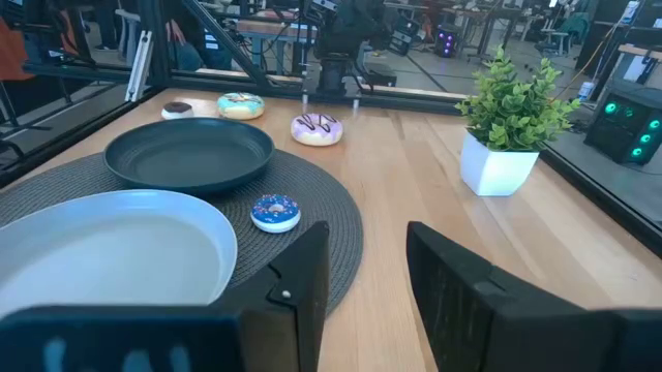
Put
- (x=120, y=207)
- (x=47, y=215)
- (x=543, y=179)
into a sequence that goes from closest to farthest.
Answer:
(x=47, y=215) → (x=120, y=207) → (x=543, y=179)

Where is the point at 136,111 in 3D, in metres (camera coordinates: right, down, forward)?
(-0.341, -0.133, 0.586)

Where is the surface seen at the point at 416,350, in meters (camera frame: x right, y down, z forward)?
(0.063, 0.120, 0.244)

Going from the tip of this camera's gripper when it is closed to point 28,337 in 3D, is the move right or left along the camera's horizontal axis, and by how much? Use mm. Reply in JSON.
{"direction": "left", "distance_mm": 41}

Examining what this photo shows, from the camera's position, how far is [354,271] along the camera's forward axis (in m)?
0.304

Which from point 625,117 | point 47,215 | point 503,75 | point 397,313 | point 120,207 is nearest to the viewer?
point 397,313

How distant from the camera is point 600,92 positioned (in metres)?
3.321

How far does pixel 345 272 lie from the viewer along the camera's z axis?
302 millimetres

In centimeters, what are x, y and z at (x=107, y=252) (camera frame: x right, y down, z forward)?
(-19.3, 5.7, 28.8)

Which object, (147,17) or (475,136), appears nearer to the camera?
(475,136)

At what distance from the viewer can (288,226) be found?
0.331m

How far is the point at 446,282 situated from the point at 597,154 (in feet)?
13.004

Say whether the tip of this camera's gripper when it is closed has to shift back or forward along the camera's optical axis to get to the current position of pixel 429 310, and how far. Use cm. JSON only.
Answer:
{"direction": "back", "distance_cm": 2.3}

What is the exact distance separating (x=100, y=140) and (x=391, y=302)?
1.496ft

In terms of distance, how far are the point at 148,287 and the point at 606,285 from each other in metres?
0.416

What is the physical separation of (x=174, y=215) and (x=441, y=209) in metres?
0.299

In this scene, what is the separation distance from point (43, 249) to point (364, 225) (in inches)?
11.50

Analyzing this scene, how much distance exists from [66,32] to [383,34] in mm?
654

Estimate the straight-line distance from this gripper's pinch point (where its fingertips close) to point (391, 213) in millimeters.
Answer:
288

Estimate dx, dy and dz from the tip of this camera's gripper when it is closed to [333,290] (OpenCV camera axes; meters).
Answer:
(-0.008, 0.069, 0.172)

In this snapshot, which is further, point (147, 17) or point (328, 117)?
point (147, 17)

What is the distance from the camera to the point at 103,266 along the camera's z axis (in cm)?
27.5

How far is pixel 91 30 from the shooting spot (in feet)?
2.282

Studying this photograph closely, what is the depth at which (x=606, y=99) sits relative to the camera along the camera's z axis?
3.248 meters

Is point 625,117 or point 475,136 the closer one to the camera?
point 475,136

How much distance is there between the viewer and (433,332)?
0.276ft

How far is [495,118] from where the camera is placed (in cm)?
39.2
